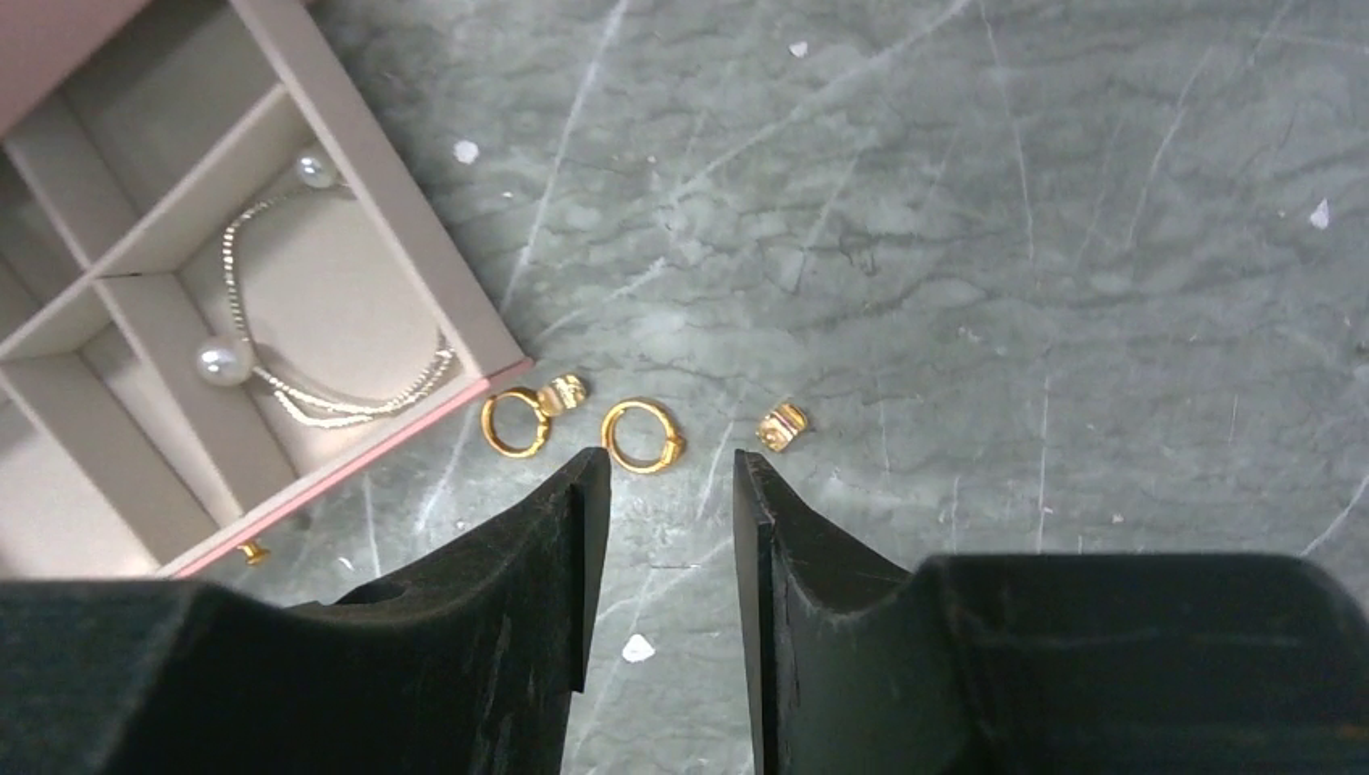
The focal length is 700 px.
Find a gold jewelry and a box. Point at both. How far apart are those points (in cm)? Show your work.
Gold jewelry: at (643, 404), depth ≈ 20.3 cm
Box: at (159, 460), depth ≈ 23.1 cm
Difference in the image plane ≈ 16.5 cm
Depth difference = 23.1 − 20.3 = 2.8 cm
Distance = √(difference in the image plane² + depth difference²) = √(16.5² + 2.8²) = 16.7 cm
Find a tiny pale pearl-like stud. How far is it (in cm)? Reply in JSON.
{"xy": [225, 359], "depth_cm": 20.6}
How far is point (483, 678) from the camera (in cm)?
7.2
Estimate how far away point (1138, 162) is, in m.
0.173
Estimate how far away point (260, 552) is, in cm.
23.4
